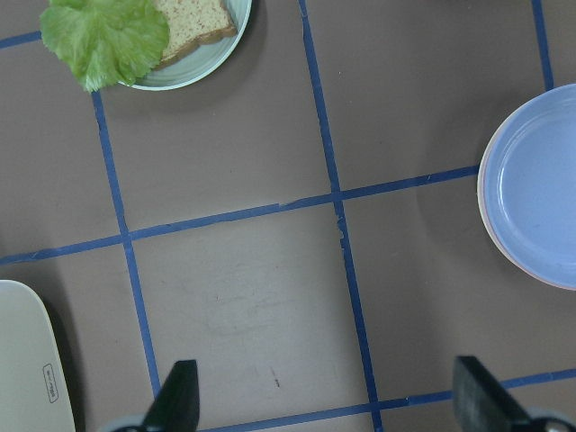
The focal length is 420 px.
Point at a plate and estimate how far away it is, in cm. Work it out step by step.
Position in the image: (526, 177)
Opposite edges: (526, 103), (526, 272)
Apparent size = 272 - 103 = 169 px
Physical size ≈ 17.1 cm
Depth = focal length * physical size / apparent size = 420 * 17.1 / 169 = 42.5 cm
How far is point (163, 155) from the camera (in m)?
0.466
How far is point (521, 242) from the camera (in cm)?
44.0
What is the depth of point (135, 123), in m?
0.466
